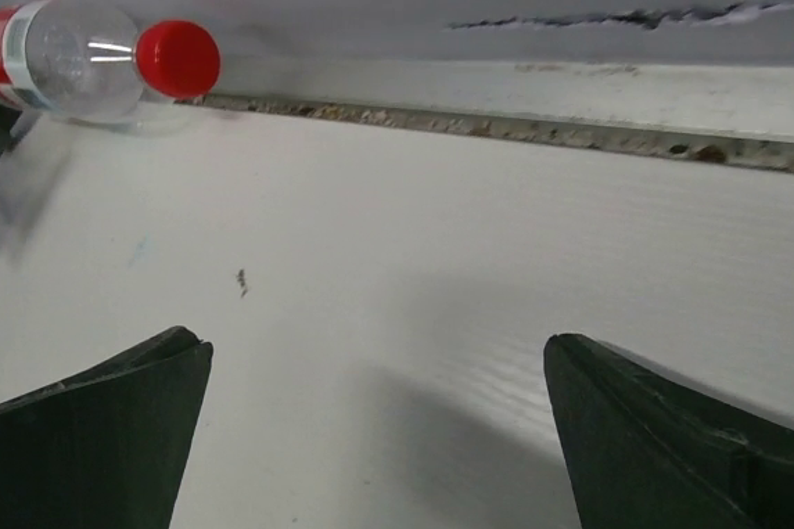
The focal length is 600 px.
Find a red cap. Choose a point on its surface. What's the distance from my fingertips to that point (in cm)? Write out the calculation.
Where the fingertips would meet: at (377, 345), depth ≈ 14.9 cm
Red cap: at (178, 56), depth ≈ 25.7 cm
Ahead = object depth - fingertip depth = 25.7 - 14.9 = 10.8 cm
Right of the fingertips ≈ -8.8 cm
Down from the fingertips ≈ -11.1 cm
Straight-line distance = sqrt(ahead^2 + right^2 + down^2) = sqrt(10.8^2 + (-8.8)^2 + (-11.1)^2) = 17.8 cm
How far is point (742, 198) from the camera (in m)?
0.138
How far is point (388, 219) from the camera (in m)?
0.201
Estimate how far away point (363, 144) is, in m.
0.218
